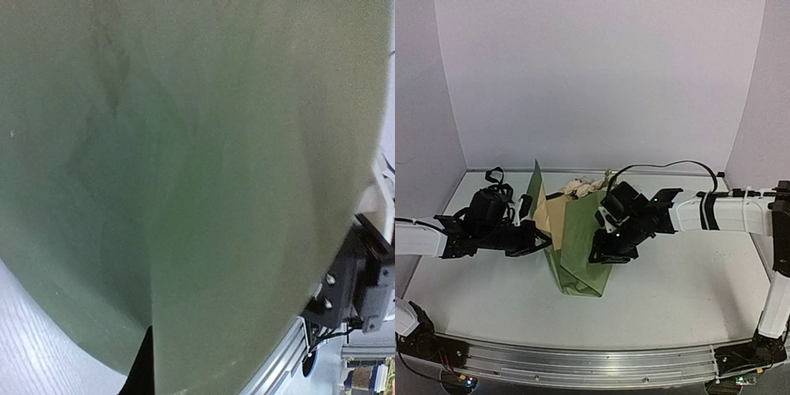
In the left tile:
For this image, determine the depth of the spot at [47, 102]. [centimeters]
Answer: 18.0 centimetres
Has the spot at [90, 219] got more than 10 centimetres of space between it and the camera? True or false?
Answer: true
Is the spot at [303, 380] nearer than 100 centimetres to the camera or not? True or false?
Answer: true
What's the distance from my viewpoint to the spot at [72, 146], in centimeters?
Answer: 19.2 centimetres
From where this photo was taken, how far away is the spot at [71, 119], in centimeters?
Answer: 19.1 centimetres
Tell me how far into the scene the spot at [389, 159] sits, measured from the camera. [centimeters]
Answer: 57.6 centimetres
